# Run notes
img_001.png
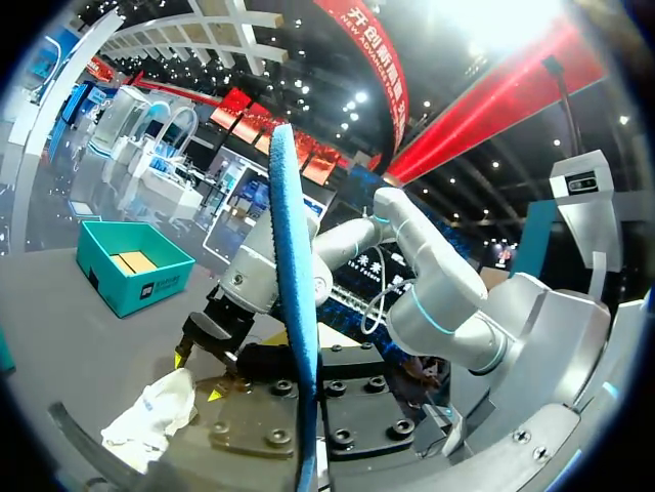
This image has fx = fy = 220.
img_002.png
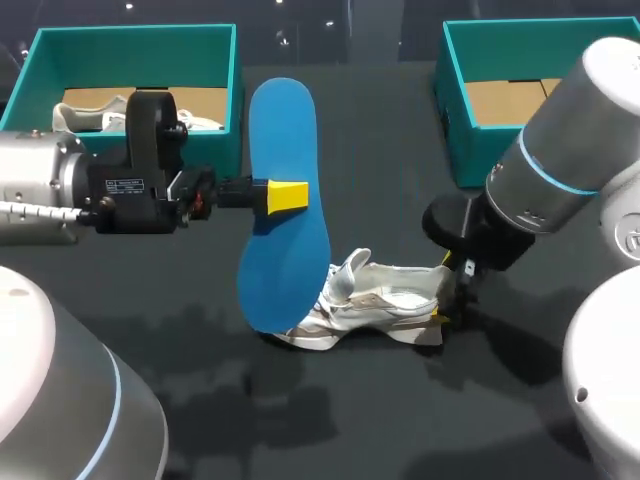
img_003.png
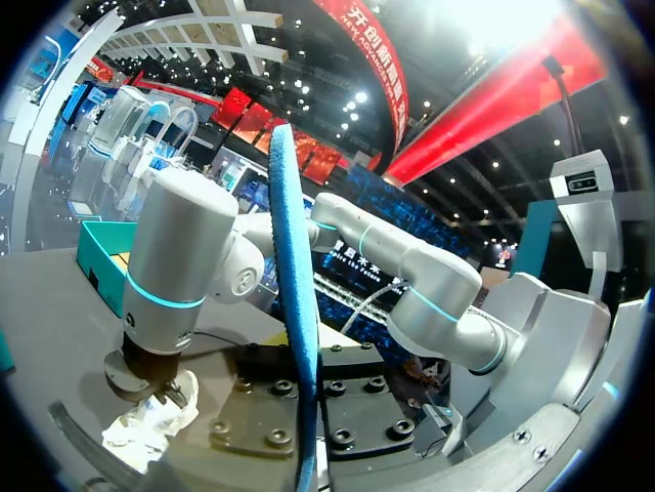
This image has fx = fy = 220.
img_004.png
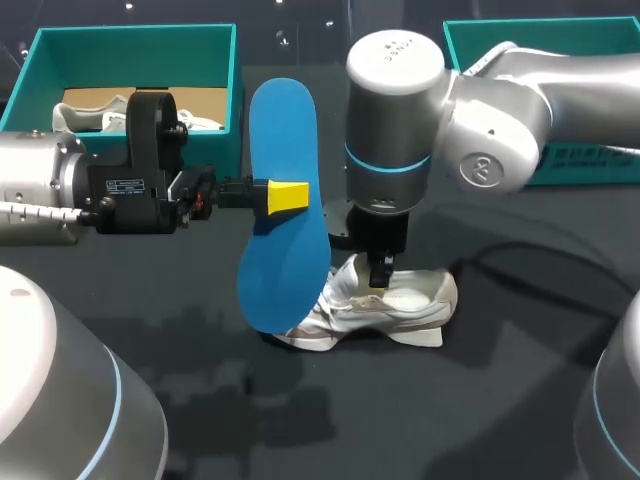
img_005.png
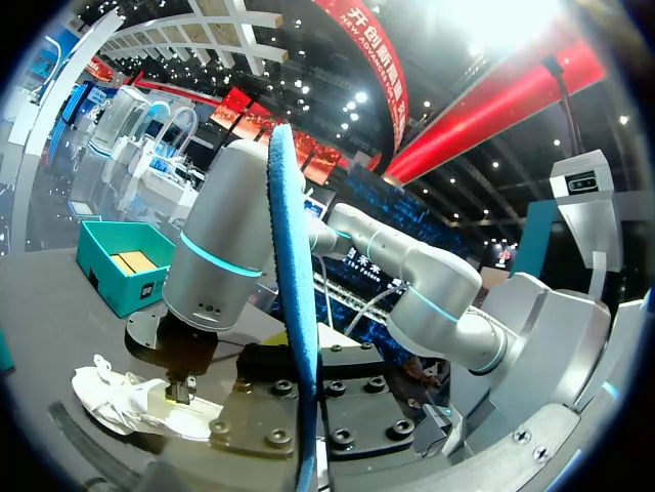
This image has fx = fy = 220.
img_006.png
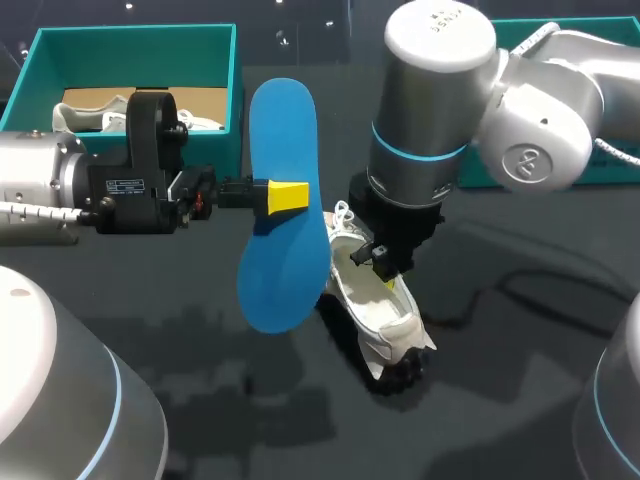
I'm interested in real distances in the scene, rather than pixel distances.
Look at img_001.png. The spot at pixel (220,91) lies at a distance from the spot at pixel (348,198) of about 6.35 m.
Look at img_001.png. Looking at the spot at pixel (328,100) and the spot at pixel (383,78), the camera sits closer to the spot at pixel (383,78).
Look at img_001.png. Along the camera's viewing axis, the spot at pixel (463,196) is 5.75 m out.
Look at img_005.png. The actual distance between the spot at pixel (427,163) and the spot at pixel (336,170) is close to 2.71 m.
